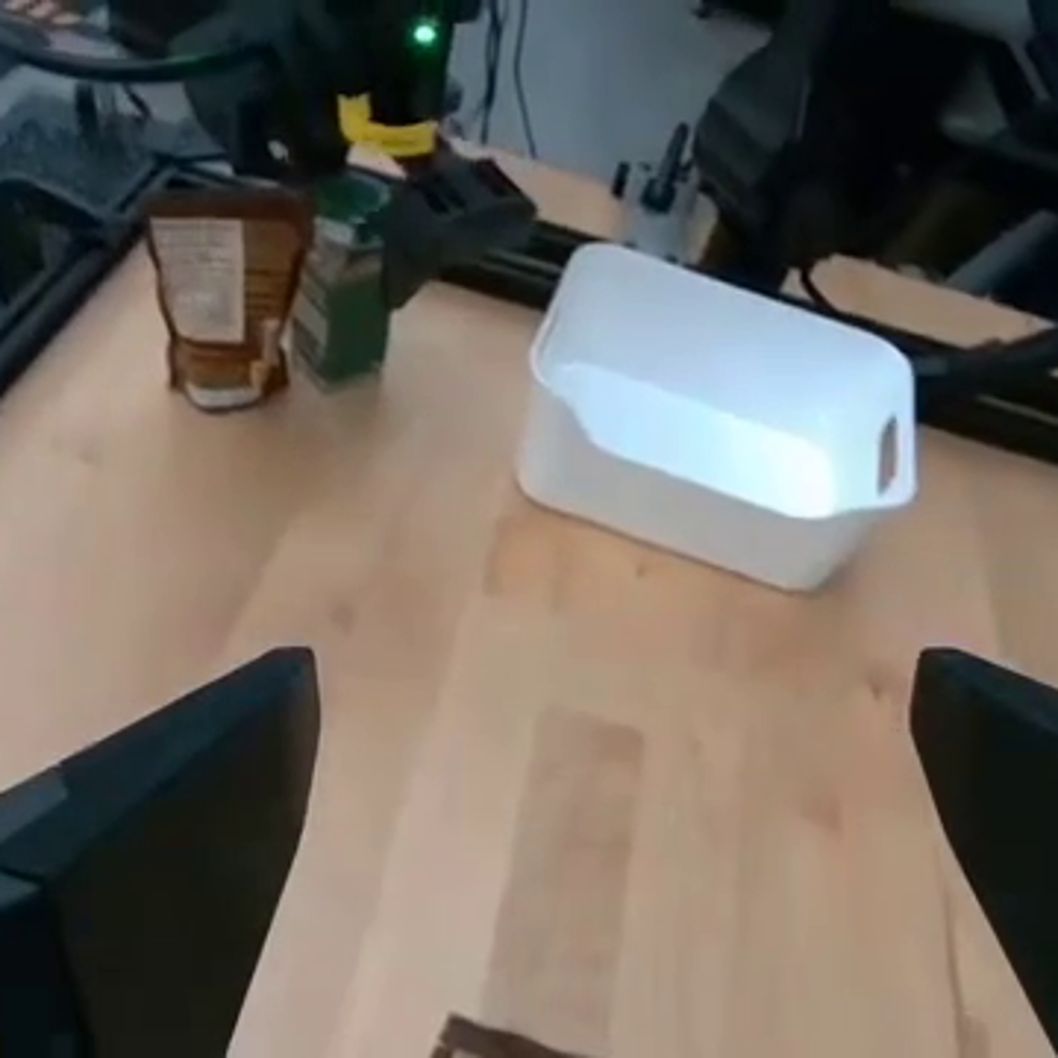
In standard image coordinates, is the x value of the green-lidded jar at (339, 312) greater than half the image width?
no
Suppose the lens faces south horizontally: is the green-lidded jar at (339, 312) more to the east or west of the image centre?
east
To get the packet at (230, 236) centred in the shot as soon as possible, should the camera turn right or left?
left
